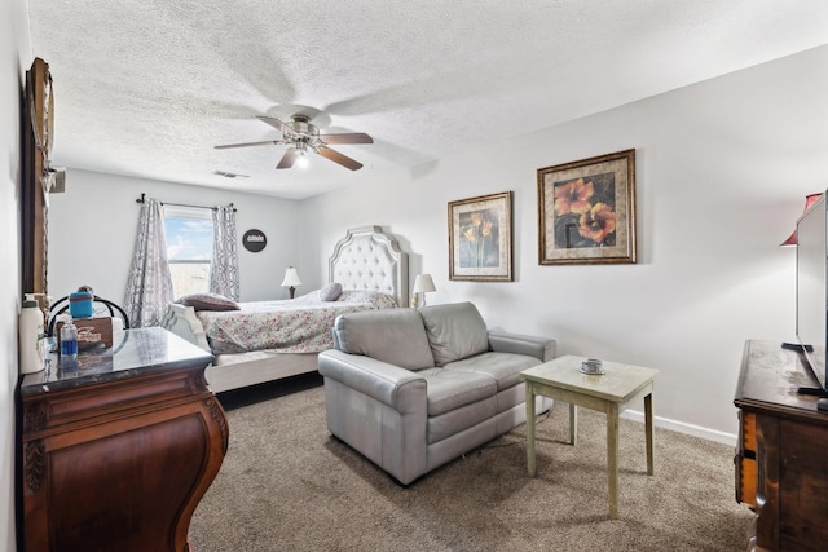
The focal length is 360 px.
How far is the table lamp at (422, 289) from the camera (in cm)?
381.6
